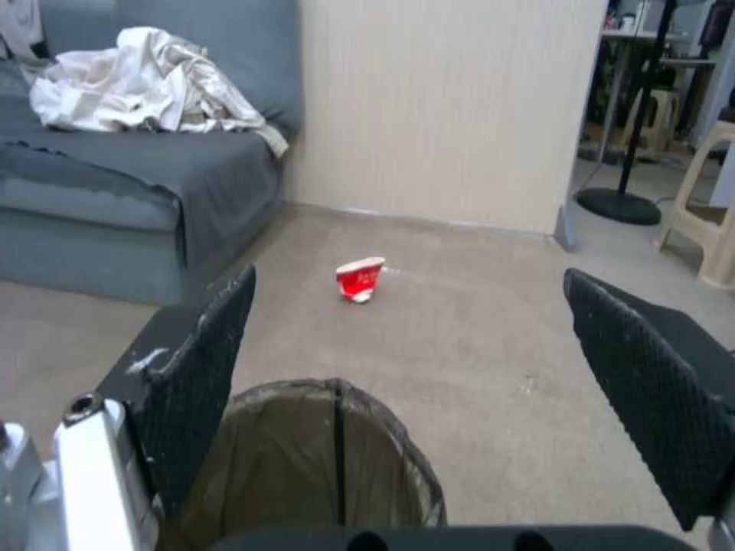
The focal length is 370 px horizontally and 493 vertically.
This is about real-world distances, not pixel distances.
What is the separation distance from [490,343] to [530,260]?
52.2 centimetres

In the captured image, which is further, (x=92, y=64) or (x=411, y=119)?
(x=411, y=119)

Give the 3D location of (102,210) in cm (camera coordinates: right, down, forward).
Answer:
(-61.2, -12.2, 85.5)

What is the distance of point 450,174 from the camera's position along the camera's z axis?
1512mm

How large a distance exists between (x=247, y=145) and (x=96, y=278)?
491 millimetres

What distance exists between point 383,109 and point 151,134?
2.667 ft

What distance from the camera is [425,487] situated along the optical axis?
331 mm

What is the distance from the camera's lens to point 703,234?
53.20 inches

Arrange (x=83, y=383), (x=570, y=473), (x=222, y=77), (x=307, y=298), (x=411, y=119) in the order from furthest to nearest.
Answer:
(x=411, y=119) → (x=222, y=77) → (x=307, y=298) → (x=83, y=383) → (x=570, y=473)

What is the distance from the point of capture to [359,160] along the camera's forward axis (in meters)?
1.530

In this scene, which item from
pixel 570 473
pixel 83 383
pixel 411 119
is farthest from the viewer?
pixel 411 119

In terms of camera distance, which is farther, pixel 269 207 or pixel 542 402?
pixel 269 207

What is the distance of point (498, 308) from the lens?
3.570ft

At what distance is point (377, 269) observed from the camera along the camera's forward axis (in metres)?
1.075

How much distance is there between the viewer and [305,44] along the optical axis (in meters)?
1.406

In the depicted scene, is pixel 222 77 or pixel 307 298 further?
pixel 222 77

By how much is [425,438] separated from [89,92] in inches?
44.08

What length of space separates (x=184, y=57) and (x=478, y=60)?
1.007m

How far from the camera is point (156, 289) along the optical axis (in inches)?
36.86

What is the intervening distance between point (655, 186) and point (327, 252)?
2.242 m

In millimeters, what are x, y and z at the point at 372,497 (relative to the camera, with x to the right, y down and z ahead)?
(5, 171, 394)

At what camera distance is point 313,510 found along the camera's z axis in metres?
0.438

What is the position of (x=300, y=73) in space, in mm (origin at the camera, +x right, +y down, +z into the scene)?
(-252, -587, 1407)
